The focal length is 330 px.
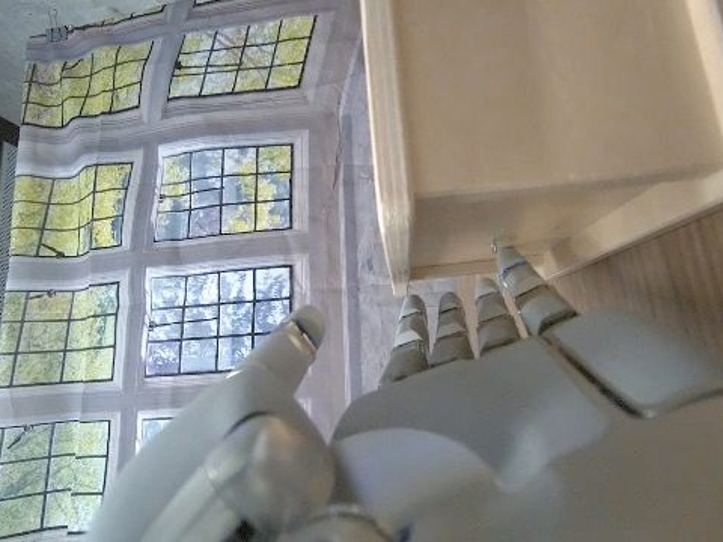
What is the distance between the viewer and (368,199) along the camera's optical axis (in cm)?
65.0

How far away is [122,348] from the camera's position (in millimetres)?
669

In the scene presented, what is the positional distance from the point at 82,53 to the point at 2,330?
595mm

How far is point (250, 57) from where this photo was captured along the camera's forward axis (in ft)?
2.497

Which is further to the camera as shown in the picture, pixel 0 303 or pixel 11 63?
pixel 11 63

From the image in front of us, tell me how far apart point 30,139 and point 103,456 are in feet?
2.166

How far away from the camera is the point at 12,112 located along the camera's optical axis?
1419mm

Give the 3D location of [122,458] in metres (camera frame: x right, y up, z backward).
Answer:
(-0.410, -0.301, -0.626)

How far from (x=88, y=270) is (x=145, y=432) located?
0.327 meters

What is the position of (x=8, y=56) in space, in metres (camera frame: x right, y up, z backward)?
(-1.080, 0.609, -1.185)

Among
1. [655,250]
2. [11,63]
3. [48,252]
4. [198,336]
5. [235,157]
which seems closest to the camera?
[655,250]

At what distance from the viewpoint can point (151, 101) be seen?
0.777m

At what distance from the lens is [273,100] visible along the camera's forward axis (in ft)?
2.369

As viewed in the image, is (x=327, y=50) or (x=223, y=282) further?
(x=327, y=50)

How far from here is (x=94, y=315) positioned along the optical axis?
702 millimetres

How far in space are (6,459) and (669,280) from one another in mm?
977

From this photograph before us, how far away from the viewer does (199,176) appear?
27.94 inches

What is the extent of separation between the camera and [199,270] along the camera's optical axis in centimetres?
66.6

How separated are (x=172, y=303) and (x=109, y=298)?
0.443ft

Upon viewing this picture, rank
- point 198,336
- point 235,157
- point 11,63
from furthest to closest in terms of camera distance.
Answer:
point 11,63 > point 235,157 > point 198,336

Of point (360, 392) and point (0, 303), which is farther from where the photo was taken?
point (0, 303)

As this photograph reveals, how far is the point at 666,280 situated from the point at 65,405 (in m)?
0.916

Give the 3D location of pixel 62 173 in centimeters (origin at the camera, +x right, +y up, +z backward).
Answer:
(-64.2, 19.3, -81.3)
